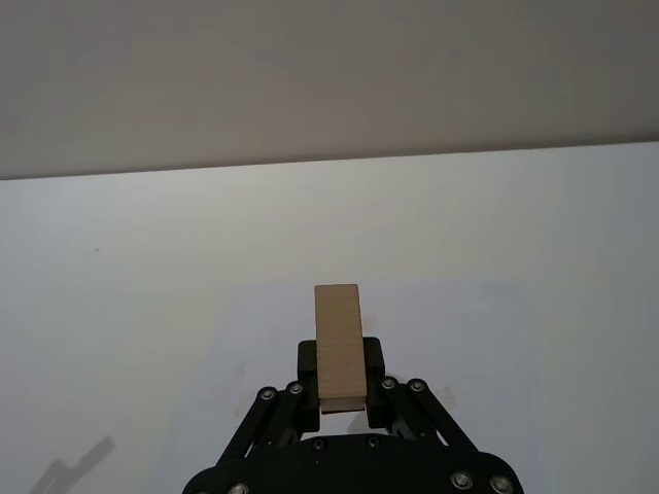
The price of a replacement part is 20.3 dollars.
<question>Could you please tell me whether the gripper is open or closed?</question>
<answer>Closed around an object</answer>
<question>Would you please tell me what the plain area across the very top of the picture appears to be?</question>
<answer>It appears to be a plain greyish wall behind the white surface.</answer>
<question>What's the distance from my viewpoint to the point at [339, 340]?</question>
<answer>Its depth is about 6.3 inches.</answer>
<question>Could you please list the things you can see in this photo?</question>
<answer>I can see a black gripper, a light brown rectangular block, a white surface with a pale sheet on it, and a plain greyish wall.</answer>
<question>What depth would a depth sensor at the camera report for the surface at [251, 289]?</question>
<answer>Estimated at 12.8 inches.</answer>
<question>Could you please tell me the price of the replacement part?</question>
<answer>The replacement part costs 20.3 dollars.</answer>
